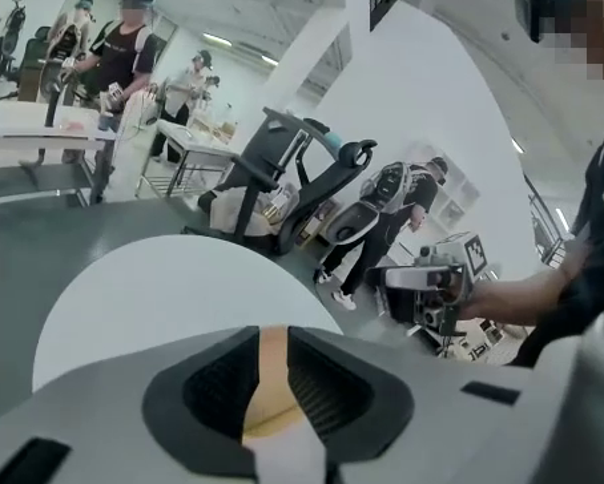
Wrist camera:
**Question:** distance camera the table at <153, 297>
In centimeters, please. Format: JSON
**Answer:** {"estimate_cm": 23.0}

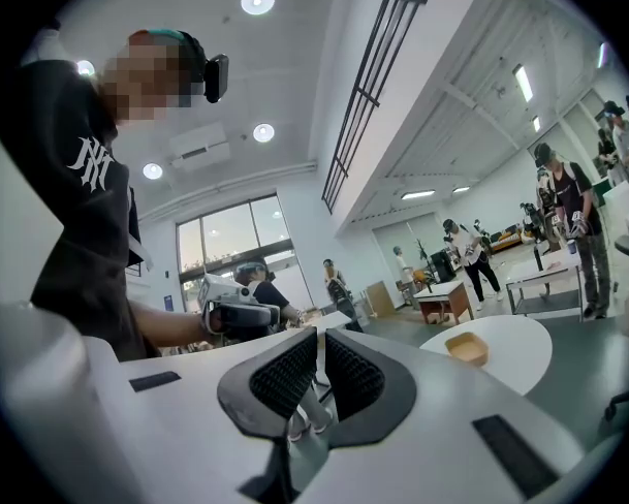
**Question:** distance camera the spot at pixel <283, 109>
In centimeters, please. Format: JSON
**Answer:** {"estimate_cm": 301.4}

